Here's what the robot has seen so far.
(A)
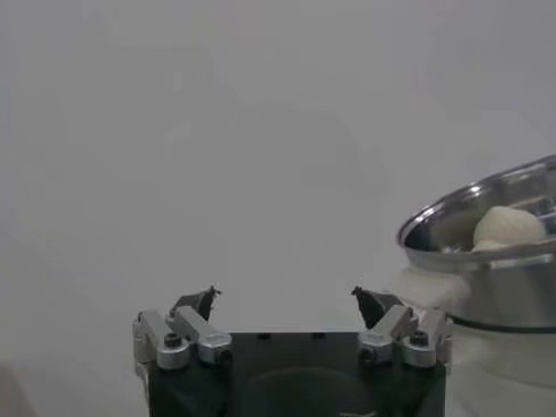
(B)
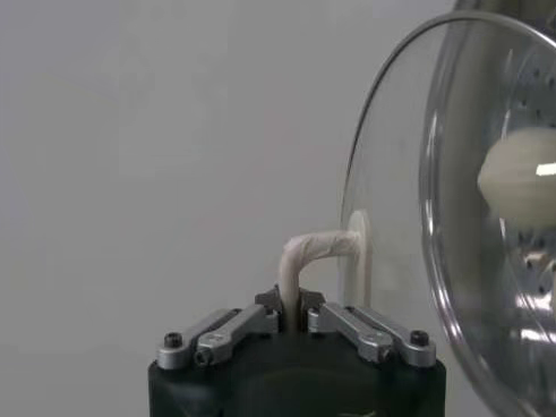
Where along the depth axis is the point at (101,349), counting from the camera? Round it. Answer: ~47 centimetres
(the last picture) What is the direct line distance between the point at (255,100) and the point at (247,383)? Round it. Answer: ~42 centimetres
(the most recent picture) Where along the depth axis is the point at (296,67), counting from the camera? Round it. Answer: ~50 centimetres
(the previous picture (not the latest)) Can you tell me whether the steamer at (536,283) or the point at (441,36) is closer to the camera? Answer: the steamer at (536,283)
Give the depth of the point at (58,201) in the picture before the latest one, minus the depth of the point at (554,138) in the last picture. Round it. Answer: 32 centimetres
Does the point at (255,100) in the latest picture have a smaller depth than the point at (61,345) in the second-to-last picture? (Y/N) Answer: Y
